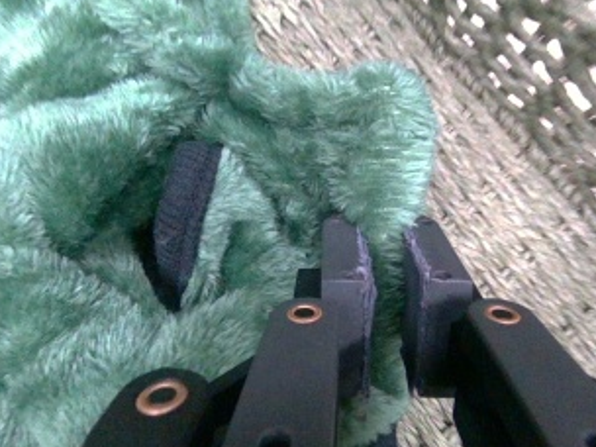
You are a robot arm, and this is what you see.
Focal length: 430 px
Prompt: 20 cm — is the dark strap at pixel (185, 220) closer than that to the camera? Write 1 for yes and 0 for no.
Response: 1

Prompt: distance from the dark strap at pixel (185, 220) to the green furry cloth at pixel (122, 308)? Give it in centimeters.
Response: The direct distance between the dark strap at pixel (185, 220) and the green furry cloth at pixel (122, 308) works out to 2.6 cm.

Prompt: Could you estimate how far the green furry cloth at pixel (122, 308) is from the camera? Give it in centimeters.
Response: Looking through the camera, the green furry cloth at pixel (122, 308) is about 10.3 cm away.

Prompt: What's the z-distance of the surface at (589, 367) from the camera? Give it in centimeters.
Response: The surface at (589, 367) is at a depth of 13.5 cm.

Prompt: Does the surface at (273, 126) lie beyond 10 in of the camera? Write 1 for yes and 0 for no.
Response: 0

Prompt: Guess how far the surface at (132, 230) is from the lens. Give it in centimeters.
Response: In this image, the depth of the surface at (132, 230) is roughly 12.1 cm.

